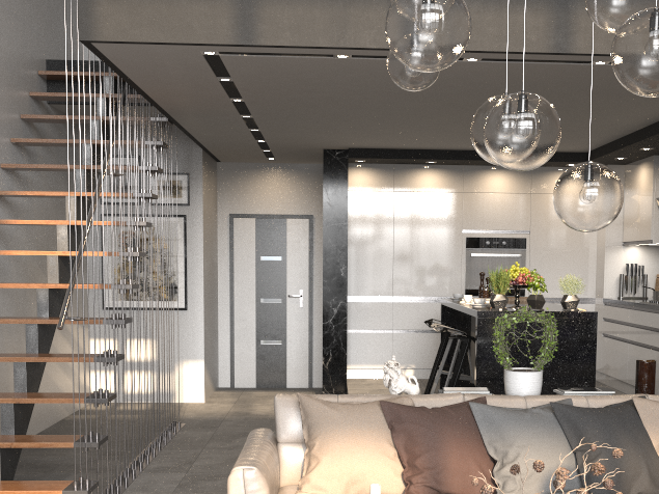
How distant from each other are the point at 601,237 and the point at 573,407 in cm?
560

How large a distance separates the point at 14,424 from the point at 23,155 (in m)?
2.95

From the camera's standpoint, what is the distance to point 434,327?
25.0ft

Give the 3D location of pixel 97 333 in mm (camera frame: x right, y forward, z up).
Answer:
(-2424, 9635, -916)

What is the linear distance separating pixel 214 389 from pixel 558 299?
13.2ft

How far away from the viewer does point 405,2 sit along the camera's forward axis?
2483mm

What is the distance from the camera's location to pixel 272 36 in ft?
16.6

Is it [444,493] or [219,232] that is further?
[219,232]

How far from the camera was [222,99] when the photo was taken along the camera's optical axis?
264 inches

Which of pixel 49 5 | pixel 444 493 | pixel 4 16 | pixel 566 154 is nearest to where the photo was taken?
pixel 444 493

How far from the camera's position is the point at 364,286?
9.76m

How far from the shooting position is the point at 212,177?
34.2 ft

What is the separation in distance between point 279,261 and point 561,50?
619 cm

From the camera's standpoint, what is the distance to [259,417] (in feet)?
28.5

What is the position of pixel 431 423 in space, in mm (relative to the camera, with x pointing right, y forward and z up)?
(485, 4265, -844)

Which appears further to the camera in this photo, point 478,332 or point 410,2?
point 478,332

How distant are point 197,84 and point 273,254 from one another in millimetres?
4765

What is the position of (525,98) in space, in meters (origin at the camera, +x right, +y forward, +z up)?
(0.59, 2.75, 0.44)

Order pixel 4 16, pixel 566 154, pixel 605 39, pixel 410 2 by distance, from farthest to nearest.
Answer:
pixel 566 154 > pixel 4 16 > pixel 605 39 > pixel 410 2

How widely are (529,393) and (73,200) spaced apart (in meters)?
3.81

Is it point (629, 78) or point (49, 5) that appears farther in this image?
point (49, 5)

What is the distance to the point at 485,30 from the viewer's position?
16.6 feet

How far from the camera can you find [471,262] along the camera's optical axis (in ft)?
32.0
